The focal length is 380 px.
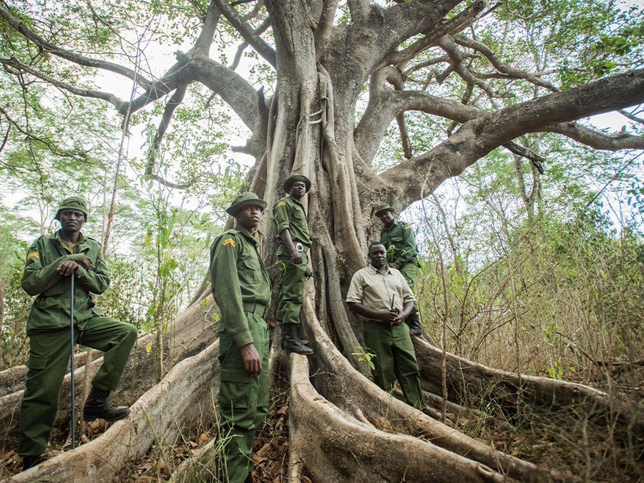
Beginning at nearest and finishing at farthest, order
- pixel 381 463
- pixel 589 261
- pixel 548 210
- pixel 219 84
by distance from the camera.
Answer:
1. pixel 381 463
2. pixel 589 261
3. pixel 548 210
4. pixel 219 84

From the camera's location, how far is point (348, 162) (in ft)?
18.1

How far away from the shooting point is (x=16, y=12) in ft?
16.3

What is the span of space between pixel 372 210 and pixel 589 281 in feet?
8.85

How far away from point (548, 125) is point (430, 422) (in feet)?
17.7

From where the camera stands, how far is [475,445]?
212 centimetres

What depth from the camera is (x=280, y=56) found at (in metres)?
5.61

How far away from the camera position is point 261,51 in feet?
20.6

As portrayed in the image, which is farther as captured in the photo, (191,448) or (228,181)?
(228,181)

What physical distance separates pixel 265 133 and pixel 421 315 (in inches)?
151

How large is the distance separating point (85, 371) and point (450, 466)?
238 cm

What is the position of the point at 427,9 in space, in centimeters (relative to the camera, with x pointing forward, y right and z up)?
(642, 173, 386)

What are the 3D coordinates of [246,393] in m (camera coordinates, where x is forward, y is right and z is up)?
(2.54, -0.53, -1.04)

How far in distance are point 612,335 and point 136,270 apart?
211 inches

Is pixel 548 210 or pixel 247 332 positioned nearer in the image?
pixel 247 332

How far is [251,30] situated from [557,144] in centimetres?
958

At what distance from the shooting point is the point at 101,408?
269cm

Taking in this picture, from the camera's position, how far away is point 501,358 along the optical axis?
4.49m

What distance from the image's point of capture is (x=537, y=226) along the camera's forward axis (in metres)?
4.56

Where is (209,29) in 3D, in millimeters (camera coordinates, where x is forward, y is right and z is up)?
(7493, -2320, 4325)

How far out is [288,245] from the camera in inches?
150

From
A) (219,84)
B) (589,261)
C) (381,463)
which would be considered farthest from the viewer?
(219,84)
